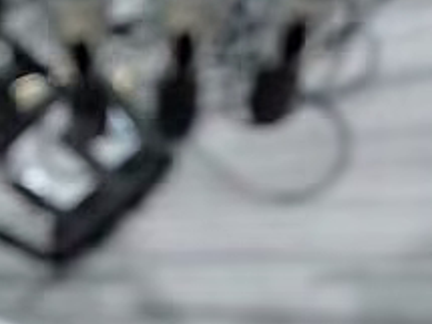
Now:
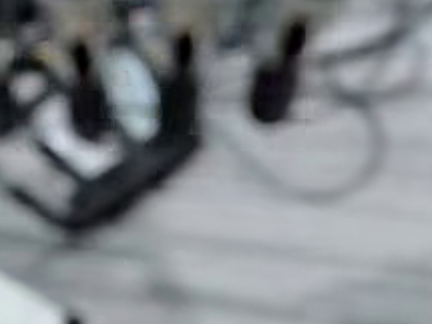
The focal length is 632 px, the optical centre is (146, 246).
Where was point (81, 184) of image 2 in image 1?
[59, 216]
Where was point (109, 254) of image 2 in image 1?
[95, 281]
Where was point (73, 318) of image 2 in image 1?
out of view
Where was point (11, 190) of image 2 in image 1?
out of view
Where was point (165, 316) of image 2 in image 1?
out of view
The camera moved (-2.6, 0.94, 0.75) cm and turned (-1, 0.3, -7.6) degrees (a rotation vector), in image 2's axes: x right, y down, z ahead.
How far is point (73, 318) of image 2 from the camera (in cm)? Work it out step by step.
In image 1: out of view, so can't triangulate
Estimated depth ≈ 84.0 cm
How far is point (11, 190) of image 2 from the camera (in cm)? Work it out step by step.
In image 1: out of view, so can't triangulate
Estimated depth ≈ 83.9 cm
